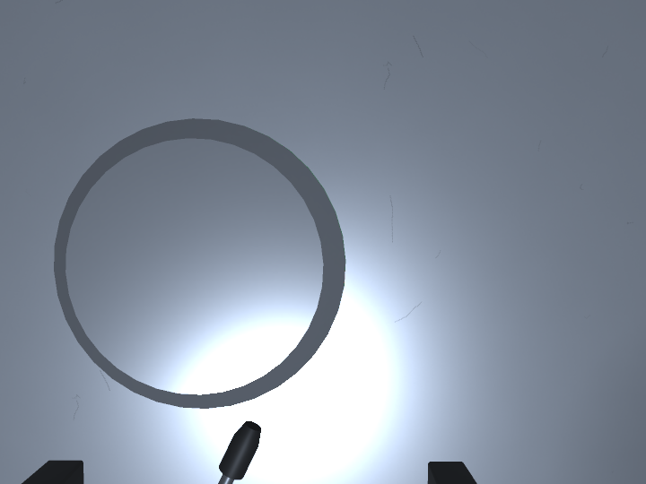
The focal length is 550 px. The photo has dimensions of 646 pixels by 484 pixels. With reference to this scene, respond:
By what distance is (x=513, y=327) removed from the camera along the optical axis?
0.763 feet

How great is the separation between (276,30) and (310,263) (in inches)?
6.22

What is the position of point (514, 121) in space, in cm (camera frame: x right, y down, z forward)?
(7.9, -4.9, 22.7)

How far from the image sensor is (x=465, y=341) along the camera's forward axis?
233mm

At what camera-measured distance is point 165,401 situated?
0.102 m

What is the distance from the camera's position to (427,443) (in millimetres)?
236

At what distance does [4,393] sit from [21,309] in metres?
0.037

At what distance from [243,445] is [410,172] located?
130mm

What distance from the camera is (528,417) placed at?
0.235 meters

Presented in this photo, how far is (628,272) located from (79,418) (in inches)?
9.41

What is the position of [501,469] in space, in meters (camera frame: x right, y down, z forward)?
(0.076, 0.097, 0.236)

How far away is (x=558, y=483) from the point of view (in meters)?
0.237

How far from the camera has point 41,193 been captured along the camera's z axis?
0.753 ft

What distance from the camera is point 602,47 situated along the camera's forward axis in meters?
0.226

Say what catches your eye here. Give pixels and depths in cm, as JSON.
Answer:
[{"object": "can", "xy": [199, 263], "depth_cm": 9.7}, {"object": "plug", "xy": [240, 453], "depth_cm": 22.4}]
